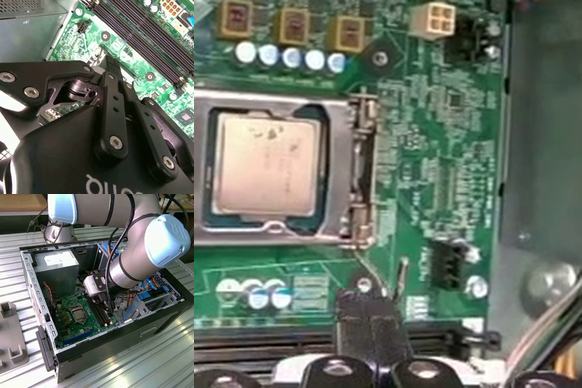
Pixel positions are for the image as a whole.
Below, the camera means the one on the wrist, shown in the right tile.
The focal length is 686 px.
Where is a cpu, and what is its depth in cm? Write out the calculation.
Location: (265, 164)
Opposite edges: (215, 161), (320, 171)
Apparent size = √((320 - 215)² + (171 - 161)²) = 105 px
Real size ≈ 3.3 cm
Distance = focal length · real size / apparent size = 686 · 3.3 / 105 = 21.6 cm
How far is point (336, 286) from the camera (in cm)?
22.4
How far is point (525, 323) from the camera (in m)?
0.262
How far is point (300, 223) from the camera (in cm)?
21.4
